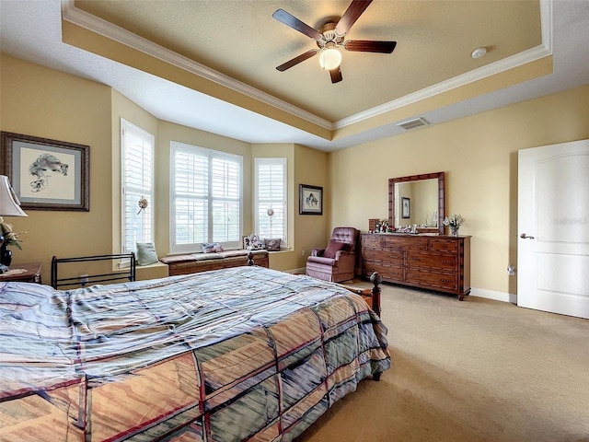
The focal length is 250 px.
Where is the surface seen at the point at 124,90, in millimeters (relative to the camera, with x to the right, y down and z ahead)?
(-2160, -1657, 3209)

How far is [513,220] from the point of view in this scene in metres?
3.65

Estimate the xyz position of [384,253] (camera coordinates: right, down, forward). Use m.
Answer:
(1.63, 0.59, 4.58)

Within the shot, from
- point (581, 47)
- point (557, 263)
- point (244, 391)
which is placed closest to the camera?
point (244, 391)

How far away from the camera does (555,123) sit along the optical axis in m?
3.34

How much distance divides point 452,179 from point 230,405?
4.56m

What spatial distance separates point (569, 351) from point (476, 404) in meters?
1.43

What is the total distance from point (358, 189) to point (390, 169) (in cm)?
79

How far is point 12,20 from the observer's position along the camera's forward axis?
6.87 feet

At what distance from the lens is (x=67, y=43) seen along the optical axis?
7.66 feet

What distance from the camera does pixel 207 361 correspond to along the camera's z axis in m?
1.04

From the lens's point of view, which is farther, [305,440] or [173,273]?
[173,273]

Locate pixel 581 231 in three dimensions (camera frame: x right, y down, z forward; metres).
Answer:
(3.45, 0.13, 3.04)

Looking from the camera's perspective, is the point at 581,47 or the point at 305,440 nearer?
the point at 305,440

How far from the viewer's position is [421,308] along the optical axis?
11.3 feet

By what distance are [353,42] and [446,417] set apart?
3015 mm

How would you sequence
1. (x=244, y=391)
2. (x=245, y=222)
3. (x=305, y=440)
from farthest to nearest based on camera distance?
(x=245, y=222)
(x=305, y=440)
(x=244, y=391)

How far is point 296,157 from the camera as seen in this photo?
5410 mm

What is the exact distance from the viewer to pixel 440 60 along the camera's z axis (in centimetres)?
304

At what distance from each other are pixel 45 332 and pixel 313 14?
3084mm

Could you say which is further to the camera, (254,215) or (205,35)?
(254,215)

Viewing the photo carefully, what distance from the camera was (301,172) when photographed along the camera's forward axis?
5.52 m

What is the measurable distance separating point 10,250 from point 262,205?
3701mm
